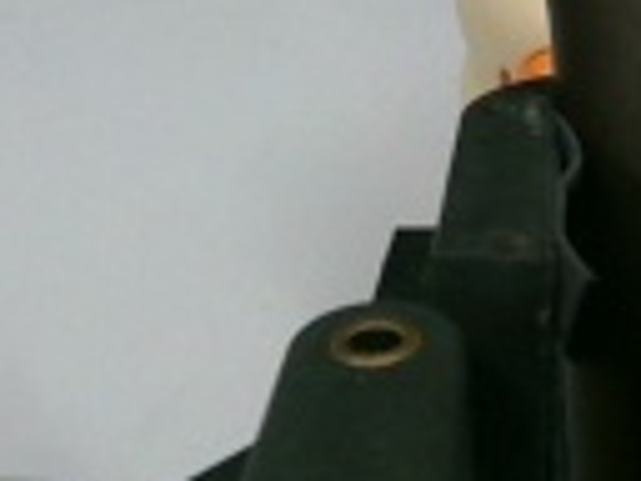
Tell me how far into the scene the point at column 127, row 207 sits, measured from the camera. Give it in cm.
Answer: 31.7
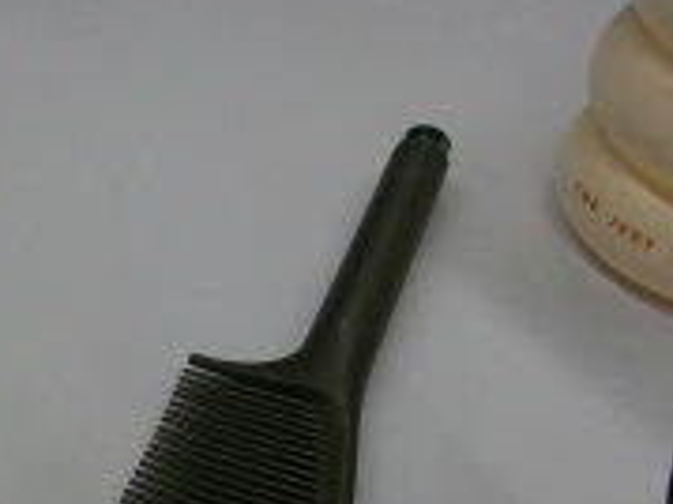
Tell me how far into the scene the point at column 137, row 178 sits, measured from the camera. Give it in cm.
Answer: 27.5
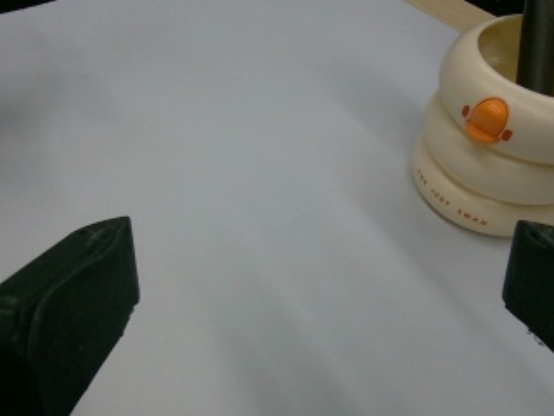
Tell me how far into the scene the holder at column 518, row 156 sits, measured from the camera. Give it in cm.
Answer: 17.9
